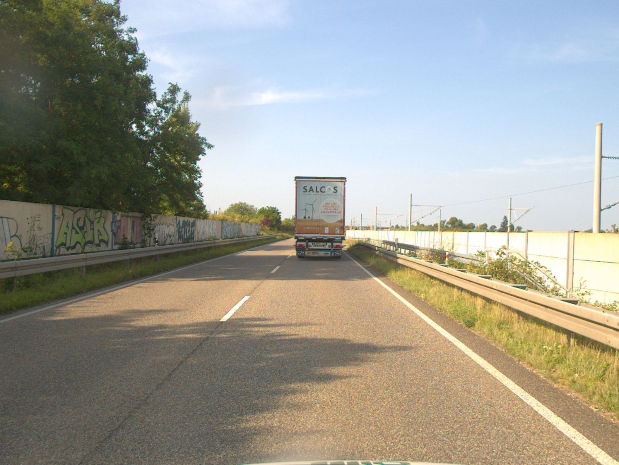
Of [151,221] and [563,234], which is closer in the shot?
[563,234]

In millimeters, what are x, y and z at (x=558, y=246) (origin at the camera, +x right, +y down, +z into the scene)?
(10134, 540, 25102)

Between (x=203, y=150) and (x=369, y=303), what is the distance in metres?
20.0

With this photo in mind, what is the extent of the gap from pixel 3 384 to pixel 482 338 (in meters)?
6.06

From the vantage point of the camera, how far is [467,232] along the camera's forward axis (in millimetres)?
48022

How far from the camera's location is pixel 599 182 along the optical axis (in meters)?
26.3

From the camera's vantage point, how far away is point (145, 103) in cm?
3002

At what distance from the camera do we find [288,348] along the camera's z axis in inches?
317

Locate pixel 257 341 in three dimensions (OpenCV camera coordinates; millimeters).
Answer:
(-713, 1422, 8576)

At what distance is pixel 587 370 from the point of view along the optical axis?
20.8 ft

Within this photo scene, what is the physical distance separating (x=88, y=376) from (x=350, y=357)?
2.95 metres

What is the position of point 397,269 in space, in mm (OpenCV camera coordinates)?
(3151, 1270, 22182)

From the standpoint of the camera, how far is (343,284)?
17998 mm

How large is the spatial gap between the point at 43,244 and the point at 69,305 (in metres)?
8.68

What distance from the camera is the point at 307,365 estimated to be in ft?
23.2

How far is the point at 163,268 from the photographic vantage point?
2236 centimetres

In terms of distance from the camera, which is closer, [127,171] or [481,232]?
[127,171]

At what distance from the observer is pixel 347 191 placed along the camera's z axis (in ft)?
100

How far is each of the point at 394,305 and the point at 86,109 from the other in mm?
13510

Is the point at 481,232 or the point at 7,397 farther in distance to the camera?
the point at 481,232

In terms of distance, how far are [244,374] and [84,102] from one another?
16.9 m

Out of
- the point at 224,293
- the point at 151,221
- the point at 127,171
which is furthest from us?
the point at 151,221

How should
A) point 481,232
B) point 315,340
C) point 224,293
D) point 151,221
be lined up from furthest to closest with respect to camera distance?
point 481,232, point 151,221, point 224,293, point 315,340
